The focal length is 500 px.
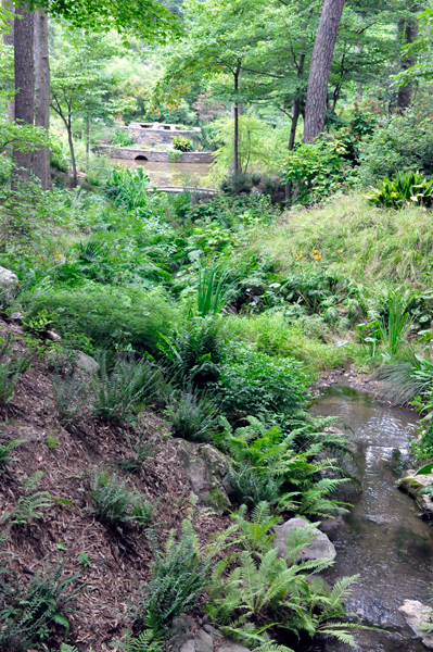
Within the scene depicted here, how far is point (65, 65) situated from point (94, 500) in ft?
49.5

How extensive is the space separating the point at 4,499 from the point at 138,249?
24.0 feet

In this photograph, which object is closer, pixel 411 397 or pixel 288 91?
pixel 411 397

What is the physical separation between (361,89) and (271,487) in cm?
2322

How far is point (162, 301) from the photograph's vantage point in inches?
212

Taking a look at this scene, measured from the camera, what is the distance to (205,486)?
12.5 feet

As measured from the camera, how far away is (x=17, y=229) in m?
5.79

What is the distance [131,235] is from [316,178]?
4.62 m

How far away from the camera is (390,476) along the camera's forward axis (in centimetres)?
471

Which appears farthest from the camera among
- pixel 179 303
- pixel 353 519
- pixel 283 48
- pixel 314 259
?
pixel 283 48

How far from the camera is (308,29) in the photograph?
1224 cm

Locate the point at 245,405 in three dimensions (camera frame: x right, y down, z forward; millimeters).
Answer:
(281, 765, 4801)

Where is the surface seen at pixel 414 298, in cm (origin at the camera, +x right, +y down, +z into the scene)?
(292, -41, 741)

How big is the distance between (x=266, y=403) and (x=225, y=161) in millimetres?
13887

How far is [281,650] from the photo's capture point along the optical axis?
2.58 meters

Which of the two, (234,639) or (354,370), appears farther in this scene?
(354,370)

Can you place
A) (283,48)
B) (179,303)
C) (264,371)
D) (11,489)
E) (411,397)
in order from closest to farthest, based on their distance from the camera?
(11,489), (264,371), (411,397), (179,303), (283,48)

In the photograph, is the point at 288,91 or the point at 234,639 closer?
the point at 234,639

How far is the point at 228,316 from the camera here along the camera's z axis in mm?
7465

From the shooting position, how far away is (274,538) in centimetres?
358

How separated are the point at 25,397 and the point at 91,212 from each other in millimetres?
7723

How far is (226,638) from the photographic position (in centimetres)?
265

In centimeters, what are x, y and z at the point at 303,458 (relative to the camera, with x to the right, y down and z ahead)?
(75, 113, 430)
